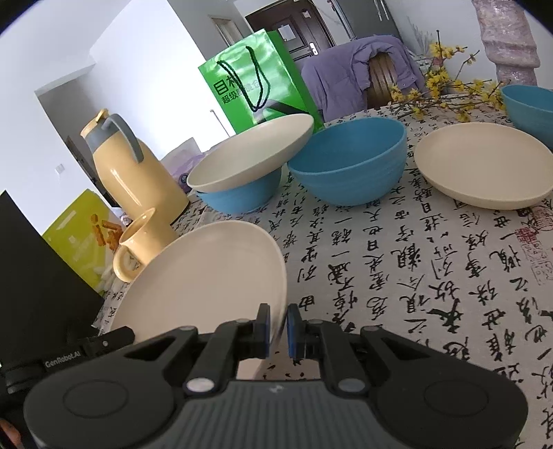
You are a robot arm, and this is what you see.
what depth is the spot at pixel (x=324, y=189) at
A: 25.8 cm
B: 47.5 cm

A: 25.8 cm

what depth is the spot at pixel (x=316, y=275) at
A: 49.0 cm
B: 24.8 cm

B: 24.8 cm

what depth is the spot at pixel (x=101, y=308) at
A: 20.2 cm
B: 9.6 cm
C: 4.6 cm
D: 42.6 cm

D: 42.6 cm

